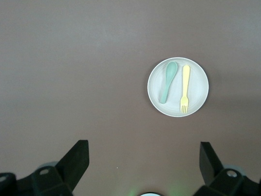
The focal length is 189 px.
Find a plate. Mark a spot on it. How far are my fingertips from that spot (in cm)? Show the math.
Where the fingertips would meet: pixel (144, 152), depth ≈ 16.4 cm
Plate: pixel (155, 90), depth ≈ 64.4 cm
Ahead = object depth − fingertip depth = 64.4 − 16.4 = 48.0 cm
Right of the fingertips ≈ 0.8 cm
Down from the fingertips ≈ -3.0 cm
Distance = √(ahead² + right² + down²) = √(48.0² + 0.8² + (-3.0)²) = 48.1 cm
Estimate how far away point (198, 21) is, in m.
0.604
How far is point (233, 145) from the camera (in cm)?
66.1
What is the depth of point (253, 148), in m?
0.658
